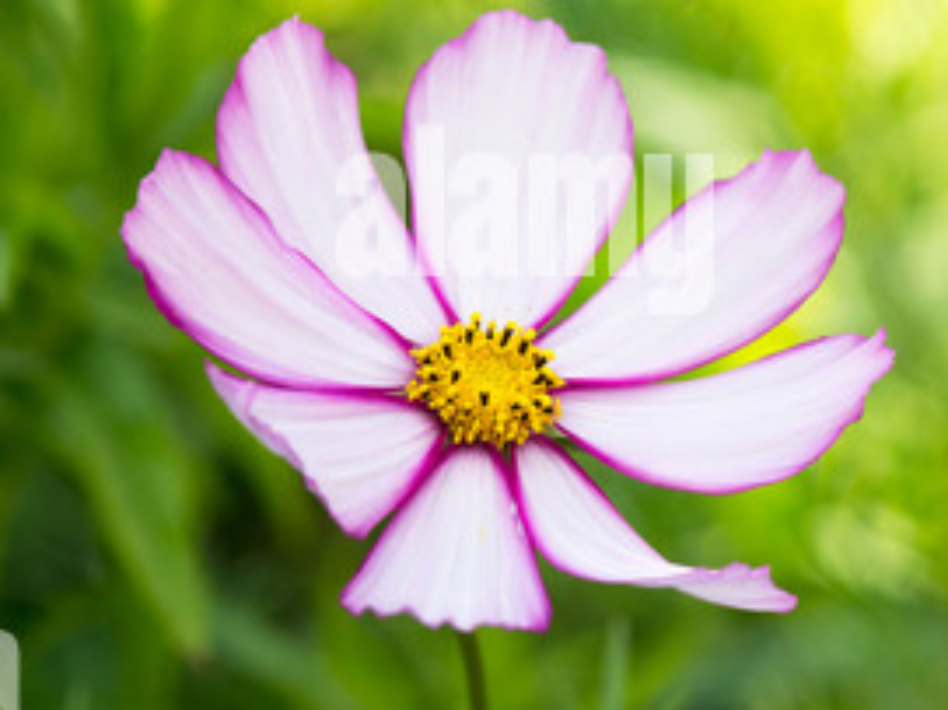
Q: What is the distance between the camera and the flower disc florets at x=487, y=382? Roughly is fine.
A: 26 cm
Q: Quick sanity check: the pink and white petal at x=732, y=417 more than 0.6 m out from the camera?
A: No
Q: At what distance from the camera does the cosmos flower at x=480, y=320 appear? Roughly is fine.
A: 27 cm
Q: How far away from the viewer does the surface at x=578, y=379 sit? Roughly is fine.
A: 27 cm
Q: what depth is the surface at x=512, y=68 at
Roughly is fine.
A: 27 cm
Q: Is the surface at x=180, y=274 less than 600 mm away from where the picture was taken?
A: Yes
